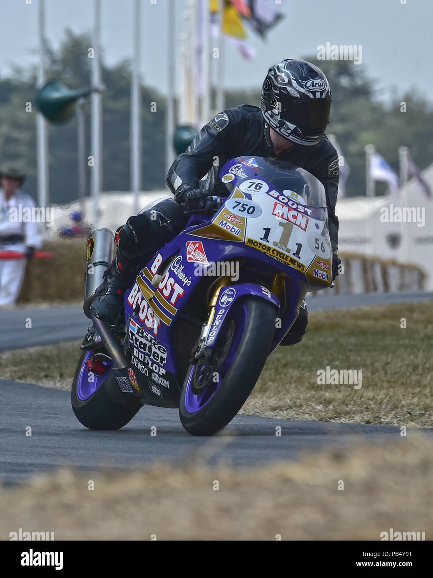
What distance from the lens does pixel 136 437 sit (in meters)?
5.38

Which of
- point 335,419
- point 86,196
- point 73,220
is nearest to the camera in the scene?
point 335,419

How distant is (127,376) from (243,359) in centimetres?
100

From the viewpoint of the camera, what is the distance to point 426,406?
6.49 meters

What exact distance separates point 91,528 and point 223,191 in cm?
257

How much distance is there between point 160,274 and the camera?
16.9 feet

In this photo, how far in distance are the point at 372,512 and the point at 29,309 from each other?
14709 millimetres

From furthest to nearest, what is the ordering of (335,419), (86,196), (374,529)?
(86,196) → (335,419) → (374,529)

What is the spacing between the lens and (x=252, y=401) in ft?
23.0

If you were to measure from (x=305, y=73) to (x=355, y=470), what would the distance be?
2.17m

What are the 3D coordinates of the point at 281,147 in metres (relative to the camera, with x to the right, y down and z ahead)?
(0.31, -0.69, 5.34)

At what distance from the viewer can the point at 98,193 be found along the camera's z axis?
24562 millimetres

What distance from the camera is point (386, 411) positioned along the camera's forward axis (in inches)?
252

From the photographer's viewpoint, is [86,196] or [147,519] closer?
[147,519]

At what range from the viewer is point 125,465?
4.23 metres

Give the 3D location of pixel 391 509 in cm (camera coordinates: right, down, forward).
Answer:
(49, 62, 307)

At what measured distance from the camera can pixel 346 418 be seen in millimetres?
6332

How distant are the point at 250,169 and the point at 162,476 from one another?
5.96 ft

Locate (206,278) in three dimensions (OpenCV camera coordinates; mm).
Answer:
(-44, -46, 4988)

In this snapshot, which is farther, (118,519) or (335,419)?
(335,419)

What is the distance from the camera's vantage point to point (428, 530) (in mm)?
2836

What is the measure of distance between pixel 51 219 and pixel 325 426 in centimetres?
1608

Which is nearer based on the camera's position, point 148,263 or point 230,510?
point 230,510
